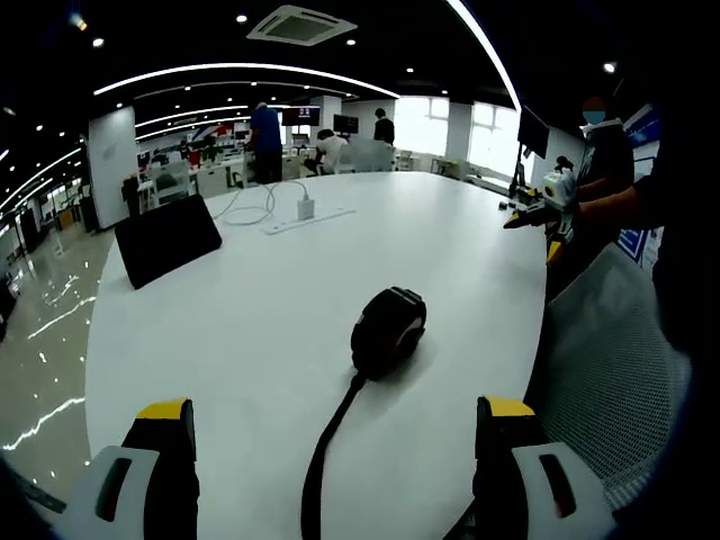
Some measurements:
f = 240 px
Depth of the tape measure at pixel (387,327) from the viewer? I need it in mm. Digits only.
208
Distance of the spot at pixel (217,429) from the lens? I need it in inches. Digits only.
7.0
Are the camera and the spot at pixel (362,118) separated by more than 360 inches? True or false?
False.
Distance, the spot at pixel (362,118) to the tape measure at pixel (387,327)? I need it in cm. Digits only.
727.2
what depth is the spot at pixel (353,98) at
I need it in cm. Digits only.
534.2
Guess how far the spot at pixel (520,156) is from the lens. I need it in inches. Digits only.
67.0
